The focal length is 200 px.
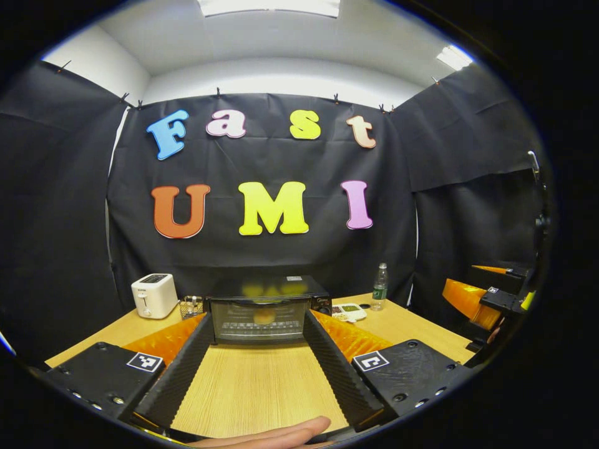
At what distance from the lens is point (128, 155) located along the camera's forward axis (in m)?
0.759

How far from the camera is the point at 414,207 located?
1094 millimetres

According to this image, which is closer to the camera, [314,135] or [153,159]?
[153,159]

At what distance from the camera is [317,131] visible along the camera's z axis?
43.32 inches

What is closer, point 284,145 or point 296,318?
point 296,318

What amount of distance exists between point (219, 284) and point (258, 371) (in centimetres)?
32.8

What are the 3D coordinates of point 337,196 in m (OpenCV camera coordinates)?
(0.209, -0.174, 1.068)

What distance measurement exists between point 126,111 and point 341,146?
1.428 meters

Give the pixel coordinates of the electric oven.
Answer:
(266,308)

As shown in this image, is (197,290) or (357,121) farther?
(357,121)

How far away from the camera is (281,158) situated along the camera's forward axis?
3.369 ft

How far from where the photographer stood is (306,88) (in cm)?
120.7

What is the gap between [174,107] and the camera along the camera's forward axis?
34.03 inches

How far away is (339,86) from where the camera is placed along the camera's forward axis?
4.188ft

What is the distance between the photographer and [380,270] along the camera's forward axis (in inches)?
27.75

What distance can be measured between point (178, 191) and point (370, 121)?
1.344 m

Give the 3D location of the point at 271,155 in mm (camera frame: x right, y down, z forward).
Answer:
(-140, -424, 1012)

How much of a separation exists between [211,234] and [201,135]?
0.639 metres
